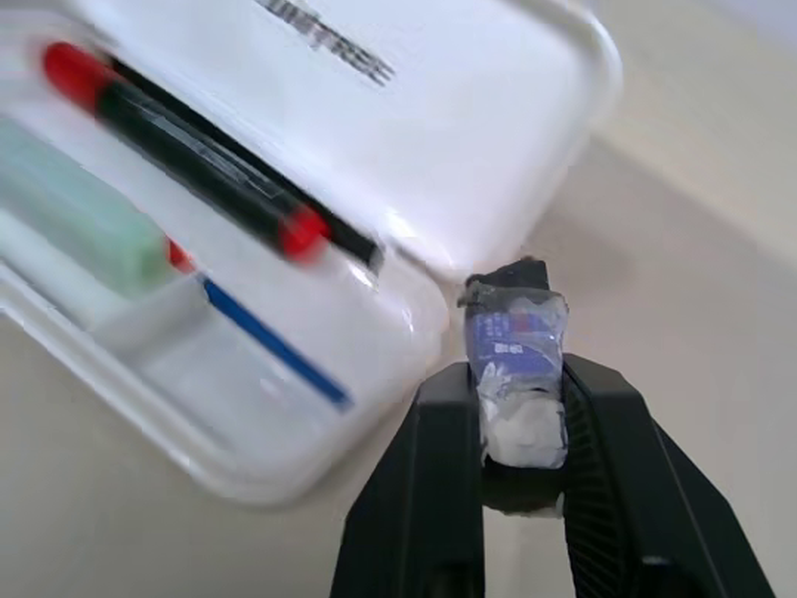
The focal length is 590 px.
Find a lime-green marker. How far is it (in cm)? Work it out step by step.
Location: (80, 213)
Endpoints: (50, 242), (99, 179)
Apparent size = sqrt((99 - 50)**2 + (242 - 179)**2) = 80 px
Actual size ~ 2.4 cm
Depth = focal length * actual size / apparent size = 590 * 2.4 / 80 = 17.7 cm
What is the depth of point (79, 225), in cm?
16.8
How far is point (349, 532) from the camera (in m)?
0.064
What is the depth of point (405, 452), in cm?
6.9
